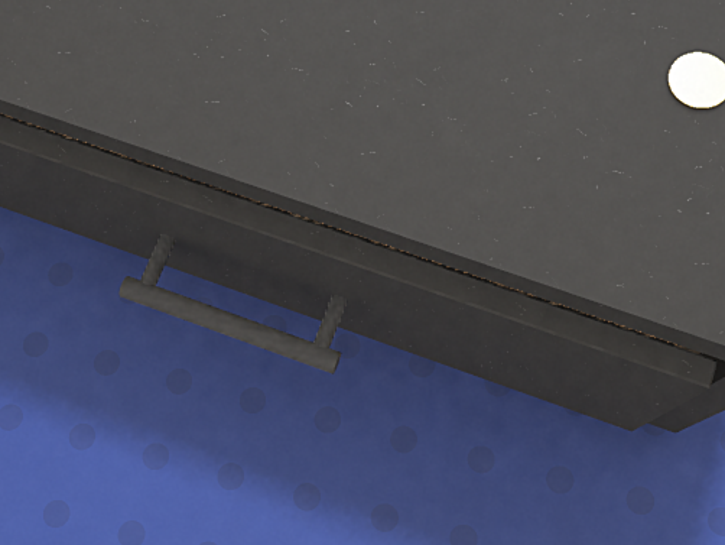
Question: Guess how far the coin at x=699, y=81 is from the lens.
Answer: 39.7 centimetres

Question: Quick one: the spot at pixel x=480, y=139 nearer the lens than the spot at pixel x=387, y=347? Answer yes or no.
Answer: yes

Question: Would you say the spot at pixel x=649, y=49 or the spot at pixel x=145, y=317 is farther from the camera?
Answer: the spot at pixel x=145, y=317

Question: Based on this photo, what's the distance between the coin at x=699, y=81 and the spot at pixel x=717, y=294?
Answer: 9.0 centimetres

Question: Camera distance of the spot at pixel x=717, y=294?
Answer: 37.2 centimetres

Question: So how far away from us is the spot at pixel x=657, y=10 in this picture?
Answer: 41.0 centimetres

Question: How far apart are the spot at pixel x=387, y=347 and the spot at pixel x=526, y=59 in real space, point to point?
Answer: 18.9 centimetres

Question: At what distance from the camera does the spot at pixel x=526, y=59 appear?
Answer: 40.4 centimetres

